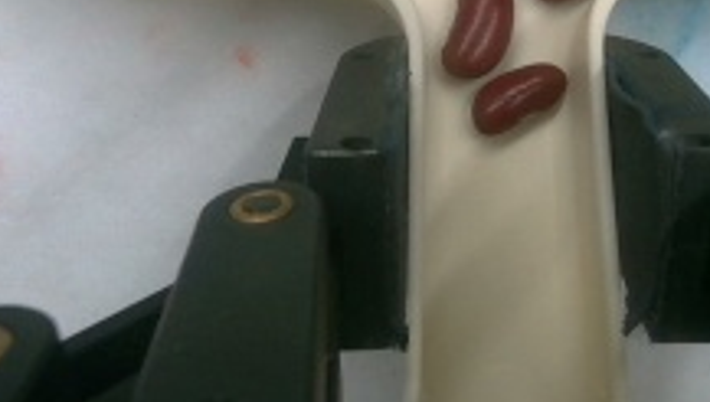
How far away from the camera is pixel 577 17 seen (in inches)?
3.83

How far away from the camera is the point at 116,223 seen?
0.373 feet

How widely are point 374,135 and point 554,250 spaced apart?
4.1 centimetres

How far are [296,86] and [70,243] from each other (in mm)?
41

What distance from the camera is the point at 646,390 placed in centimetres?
10.1

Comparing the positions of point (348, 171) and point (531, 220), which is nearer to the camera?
point (348, 171)

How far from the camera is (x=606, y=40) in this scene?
83 mm

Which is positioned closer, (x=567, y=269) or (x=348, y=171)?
(x=348, y=171)

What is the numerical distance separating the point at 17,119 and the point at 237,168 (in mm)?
35

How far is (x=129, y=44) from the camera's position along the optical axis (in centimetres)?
11.6

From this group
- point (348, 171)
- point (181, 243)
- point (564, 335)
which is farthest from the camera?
point (181, 243)

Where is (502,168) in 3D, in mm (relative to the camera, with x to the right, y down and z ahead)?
(20, -5, 96)

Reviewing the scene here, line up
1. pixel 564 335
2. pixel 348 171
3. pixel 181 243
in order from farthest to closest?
pixel 181 243 → pixel 564 335 → pixel 348 171

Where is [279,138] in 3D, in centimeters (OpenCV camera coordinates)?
(-1.1, -1.0, 11.2)

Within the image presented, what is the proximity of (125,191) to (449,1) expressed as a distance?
57mm

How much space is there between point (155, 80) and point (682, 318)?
85 millimetres

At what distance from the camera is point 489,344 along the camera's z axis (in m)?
0.093

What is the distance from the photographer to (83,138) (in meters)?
0.116

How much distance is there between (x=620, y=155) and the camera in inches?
2.81

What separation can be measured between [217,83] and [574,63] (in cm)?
5.5

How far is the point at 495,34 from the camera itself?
94 mm

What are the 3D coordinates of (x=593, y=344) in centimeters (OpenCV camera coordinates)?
(2.9, 1.7, 8.3)

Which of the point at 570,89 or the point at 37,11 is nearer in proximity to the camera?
the point at 570,89
